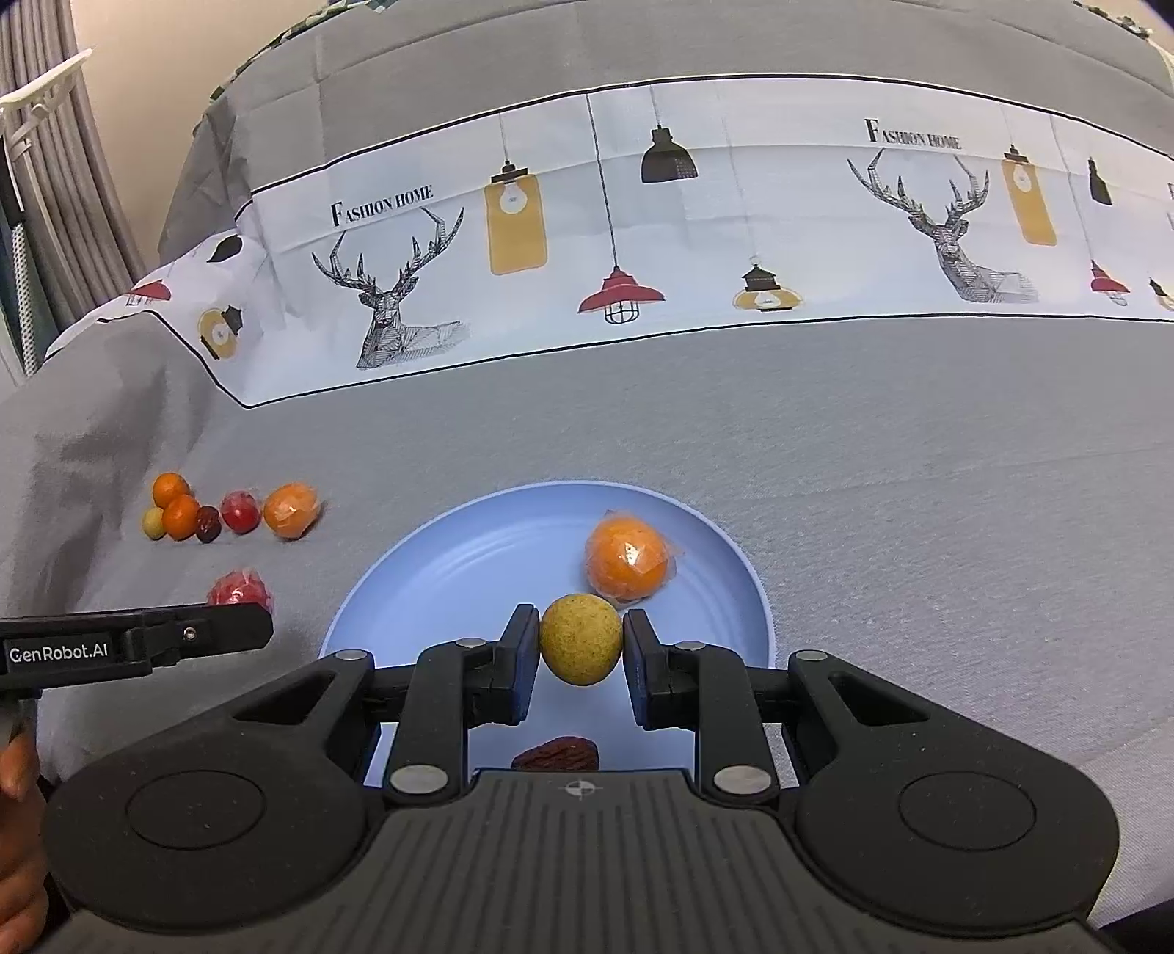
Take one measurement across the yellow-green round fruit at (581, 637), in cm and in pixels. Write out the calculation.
Real size ≈ 2.4 cm
Opposite edges: (581, 593), (581, 687)
Apparent size = 687 - 593 = 94 px
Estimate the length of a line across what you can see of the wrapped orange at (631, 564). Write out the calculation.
Real size ≈ 3.9 cm
Opposite edges: (590, 535), (662, 586)
Apparent size = √((662 - 590)² + (586 - 535)²) = 88 px
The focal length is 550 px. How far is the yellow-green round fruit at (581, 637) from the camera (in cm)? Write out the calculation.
Distance from the camera = focal length · real size / apparent size = 550 · 2.4 / 94 = 14.0 cm
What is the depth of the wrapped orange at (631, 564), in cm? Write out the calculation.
Distance from the camera = focal length · real size / apparent size = 550 · 3.9 / 88 = 24.4 cm
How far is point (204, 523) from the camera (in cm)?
35.2
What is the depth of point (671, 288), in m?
0.496
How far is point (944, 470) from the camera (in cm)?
28.0
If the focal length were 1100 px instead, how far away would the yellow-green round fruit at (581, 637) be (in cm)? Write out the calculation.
Distance from the camera = focal length · real size / apparent size = 1100 · 2.4 / 94 = 28.1 cm
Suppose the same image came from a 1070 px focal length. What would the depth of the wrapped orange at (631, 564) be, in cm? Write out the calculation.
Distance from the camera = focal length · real size / apparent size = 1070 · 3.9 / 88 = 47.4 cm
